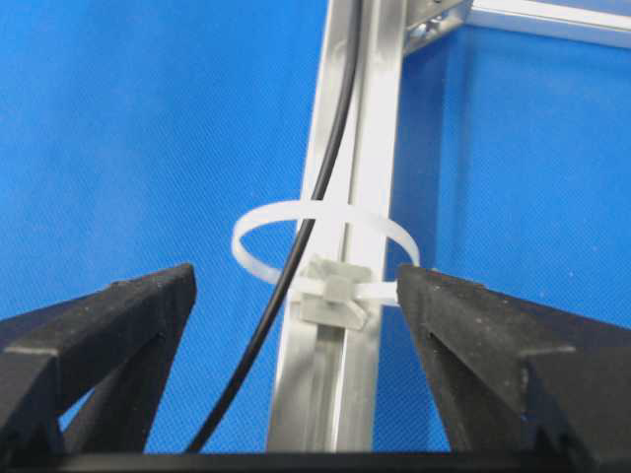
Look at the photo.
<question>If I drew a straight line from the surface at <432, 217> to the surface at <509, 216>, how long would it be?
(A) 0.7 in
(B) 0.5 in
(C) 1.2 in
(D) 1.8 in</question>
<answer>(C)</answer>
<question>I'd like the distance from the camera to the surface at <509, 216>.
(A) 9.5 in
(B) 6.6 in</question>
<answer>(A)</answer>
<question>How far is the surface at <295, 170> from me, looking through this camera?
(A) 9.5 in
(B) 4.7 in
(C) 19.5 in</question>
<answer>(A)</answer>
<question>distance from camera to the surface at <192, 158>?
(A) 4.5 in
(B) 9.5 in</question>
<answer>(B)</answer>
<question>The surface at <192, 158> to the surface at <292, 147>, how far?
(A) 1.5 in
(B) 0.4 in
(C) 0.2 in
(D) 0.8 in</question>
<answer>(A)</answer>
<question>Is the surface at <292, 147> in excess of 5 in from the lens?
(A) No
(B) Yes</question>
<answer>(B)</answer>
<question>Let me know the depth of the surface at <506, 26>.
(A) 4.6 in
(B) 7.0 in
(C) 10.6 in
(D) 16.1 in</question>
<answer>(C)</answer>
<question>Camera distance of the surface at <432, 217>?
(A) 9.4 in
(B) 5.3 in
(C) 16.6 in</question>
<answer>(A)</answer>
